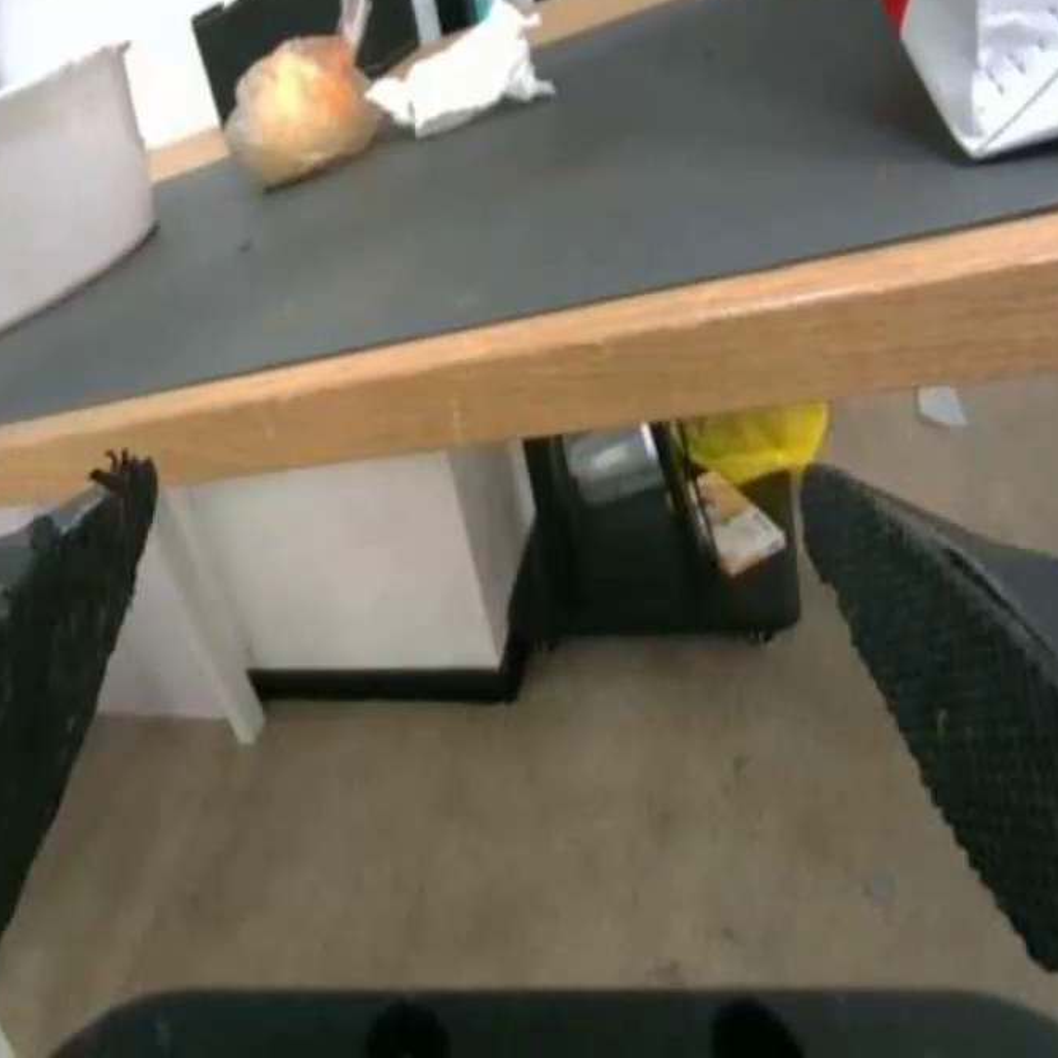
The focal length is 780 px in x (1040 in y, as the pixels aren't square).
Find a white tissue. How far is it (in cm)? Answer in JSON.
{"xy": [487, 69], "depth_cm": 45.5}
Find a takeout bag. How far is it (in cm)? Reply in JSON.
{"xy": [1038, 18], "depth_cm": 18.6}
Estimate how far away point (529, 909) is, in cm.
102.6
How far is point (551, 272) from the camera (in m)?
0.254
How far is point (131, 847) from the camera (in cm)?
133.7
